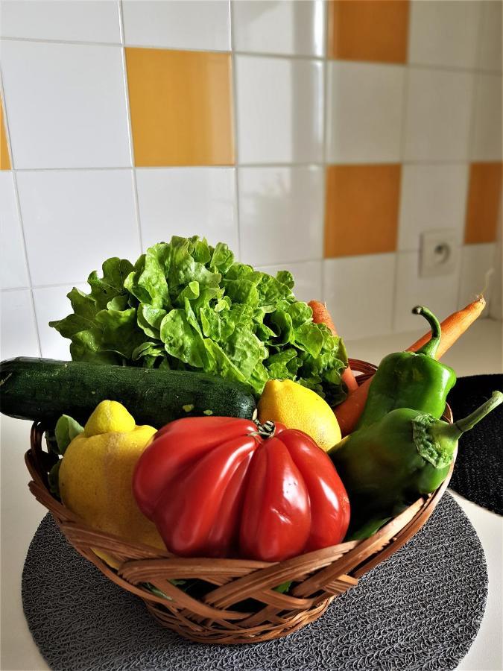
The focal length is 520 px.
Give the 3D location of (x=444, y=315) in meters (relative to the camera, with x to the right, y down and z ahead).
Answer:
(0.51, -0.05, 1.39)

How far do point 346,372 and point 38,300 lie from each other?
62 centimetres

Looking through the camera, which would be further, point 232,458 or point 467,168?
point 467,168

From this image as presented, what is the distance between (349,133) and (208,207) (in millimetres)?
361

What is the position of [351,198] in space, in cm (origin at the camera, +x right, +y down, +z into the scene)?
(23, -31, 119)

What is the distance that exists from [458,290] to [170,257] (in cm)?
99

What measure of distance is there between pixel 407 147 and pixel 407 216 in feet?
0.52

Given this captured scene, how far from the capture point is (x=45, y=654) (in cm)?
46

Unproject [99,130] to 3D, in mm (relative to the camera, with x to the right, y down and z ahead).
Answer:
(-277, -374, 952)

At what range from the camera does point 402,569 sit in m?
0.55

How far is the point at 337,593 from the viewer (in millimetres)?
404

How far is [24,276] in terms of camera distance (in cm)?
98

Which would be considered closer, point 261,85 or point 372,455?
point 372,455

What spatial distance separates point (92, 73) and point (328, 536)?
88 cm

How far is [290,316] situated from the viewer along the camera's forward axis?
69 centimetres

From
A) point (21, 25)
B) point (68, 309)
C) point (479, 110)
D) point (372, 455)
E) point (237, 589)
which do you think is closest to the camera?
point (237, 589)

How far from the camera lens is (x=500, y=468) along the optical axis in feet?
2.42

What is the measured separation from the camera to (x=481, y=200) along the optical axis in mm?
1348

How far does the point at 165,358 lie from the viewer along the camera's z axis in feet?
2.03

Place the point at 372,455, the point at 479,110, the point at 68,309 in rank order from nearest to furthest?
1. the point at 372,455
2. the point at 68,309
3. the point at 479,110

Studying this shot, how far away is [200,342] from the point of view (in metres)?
0.61

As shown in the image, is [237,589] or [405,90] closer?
[237,589]

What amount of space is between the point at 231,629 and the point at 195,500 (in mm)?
143
